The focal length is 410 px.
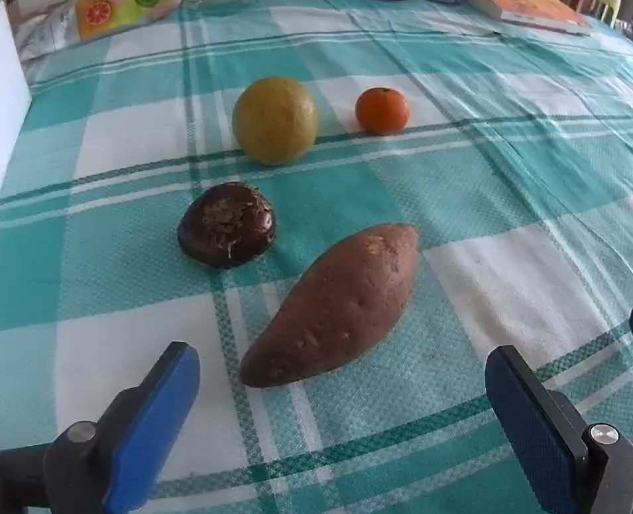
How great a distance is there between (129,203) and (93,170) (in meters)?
0.045

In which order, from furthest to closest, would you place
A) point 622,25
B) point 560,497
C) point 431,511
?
point 622,25
point 431,511
point 560,497

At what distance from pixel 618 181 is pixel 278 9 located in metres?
0.384

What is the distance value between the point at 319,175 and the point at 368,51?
0.607ft

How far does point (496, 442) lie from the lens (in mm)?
138

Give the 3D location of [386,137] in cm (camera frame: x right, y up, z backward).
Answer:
(4.5, 7.7, -25.4)

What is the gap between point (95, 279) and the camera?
17.6 cm

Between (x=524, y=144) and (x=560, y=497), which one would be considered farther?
(x=524, y=144)

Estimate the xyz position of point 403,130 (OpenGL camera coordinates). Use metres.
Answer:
(0.058, 0.085, -0.261)

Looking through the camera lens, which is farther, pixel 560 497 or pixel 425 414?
pixel 425 414

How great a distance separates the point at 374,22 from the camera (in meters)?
0.386

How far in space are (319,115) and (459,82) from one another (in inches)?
5.48

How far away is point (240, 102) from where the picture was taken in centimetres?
20.6

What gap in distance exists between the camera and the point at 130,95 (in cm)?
27.7

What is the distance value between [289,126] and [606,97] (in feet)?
1.204

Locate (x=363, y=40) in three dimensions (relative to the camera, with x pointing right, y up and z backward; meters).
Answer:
(0.044, 0.209, -0.354)

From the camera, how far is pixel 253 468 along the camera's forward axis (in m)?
0.132

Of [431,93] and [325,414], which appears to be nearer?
[325,414]

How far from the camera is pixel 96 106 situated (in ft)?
0.881

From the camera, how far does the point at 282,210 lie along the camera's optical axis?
20.9cm

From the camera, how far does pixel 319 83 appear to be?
293 mm

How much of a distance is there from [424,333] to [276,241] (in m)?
0.081

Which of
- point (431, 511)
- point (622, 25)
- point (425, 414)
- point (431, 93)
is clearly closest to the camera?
point (431, 511)
